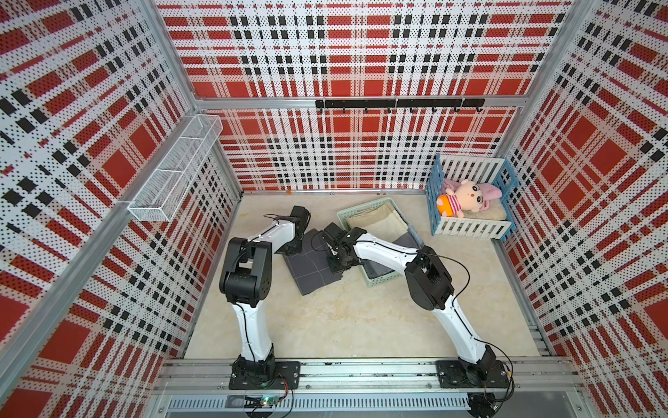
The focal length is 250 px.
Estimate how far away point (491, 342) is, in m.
0.66
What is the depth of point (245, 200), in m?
1.22
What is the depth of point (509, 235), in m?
1.02
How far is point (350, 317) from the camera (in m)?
0.86
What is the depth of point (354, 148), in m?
1.11
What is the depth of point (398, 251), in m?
0.63
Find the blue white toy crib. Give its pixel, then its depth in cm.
(499, 170), 111.4 cm
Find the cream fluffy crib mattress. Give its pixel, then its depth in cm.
(495, 210), 104.9 cm
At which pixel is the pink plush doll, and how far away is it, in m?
(459, 197), 0.986 m
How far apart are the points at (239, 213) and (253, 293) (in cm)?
72.5
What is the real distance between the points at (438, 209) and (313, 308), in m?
0.60
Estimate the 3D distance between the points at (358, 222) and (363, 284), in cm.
25.0
